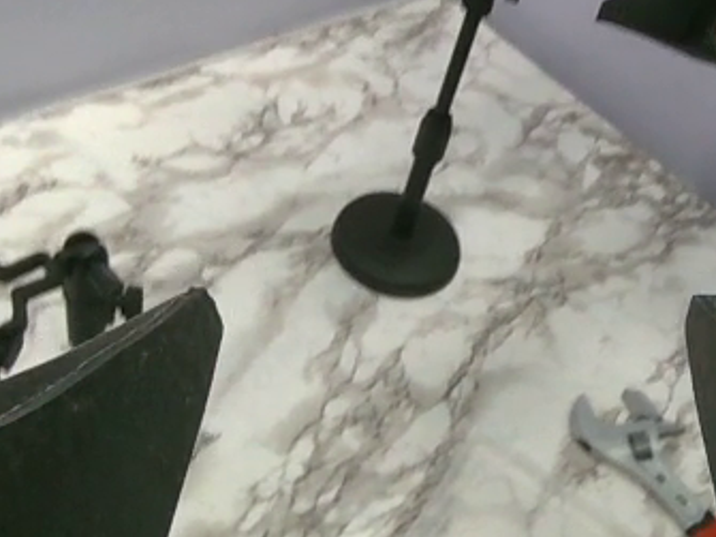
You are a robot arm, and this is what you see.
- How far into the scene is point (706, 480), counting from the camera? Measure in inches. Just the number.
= 24.6
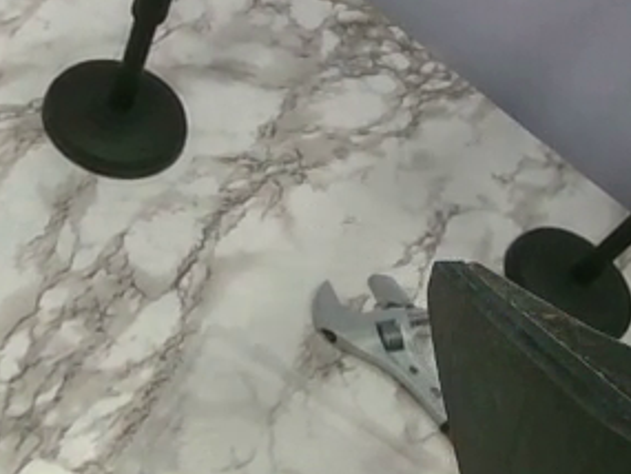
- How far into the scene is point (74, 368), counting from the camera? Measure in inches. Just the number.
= 20.4
